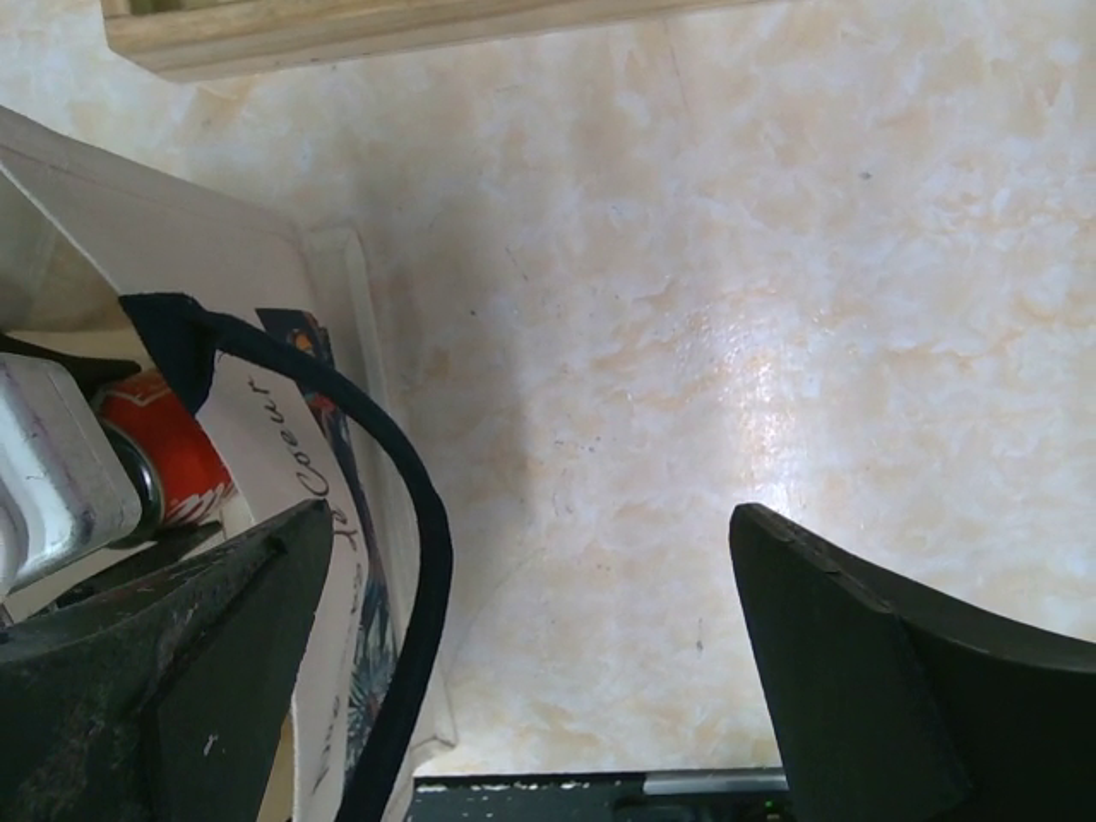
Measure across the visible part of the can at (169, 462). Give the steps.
Actual span ≈ 5.9 cm
Edges: (137, 375), (192, 524)
Apparent span = √((192 - 137)² + (524 - 375)²) = 159 px
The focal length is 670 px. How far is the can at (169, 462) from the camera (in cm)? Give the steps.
Distance from the camera = focal length · actual span / apparent span = 670 · 5.9 / 159 = 24.9 cm
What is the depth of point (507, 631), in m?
0.430
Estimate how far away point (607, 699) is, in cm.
42.9
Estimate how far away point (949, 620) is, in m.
0.082
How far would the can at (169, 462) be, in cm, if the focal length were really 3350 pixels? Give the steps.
Distance from the camera = focal length · actual span / apparent span = 3350 · 5.9 / 159 = 124.3 cm
